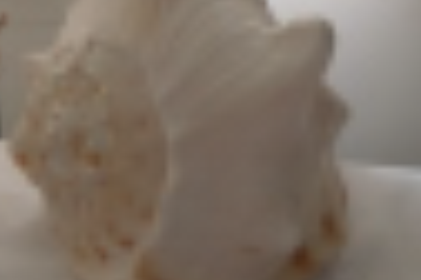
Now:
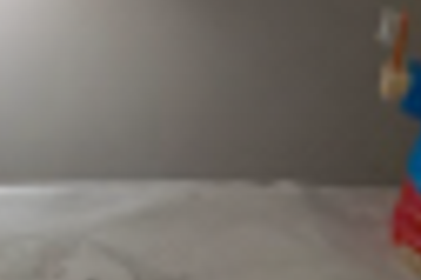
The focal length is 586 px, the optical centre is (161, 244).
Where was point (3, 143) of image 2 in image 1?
hidden
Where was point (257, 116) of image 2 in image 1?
out of view
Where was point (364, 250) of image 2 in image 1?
out of view
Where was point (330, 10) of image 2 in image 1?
out of view
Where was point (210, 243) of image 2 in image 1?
out of view
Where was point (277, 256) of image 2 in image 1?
out of view
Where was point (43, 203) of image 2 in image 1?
out of view
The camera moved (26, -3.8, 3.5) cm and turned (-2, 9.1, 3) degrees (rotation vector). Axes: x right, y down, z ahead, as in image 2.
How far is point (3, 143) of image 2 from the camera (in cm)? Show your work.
Same point in image 1: hidden, so can't triangulate
Depth: about 64.7 cm
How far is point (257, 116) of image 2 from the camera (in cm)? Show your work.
Same point in image 1: out of view, so can't triangulate
Depth: about 63.7 cm
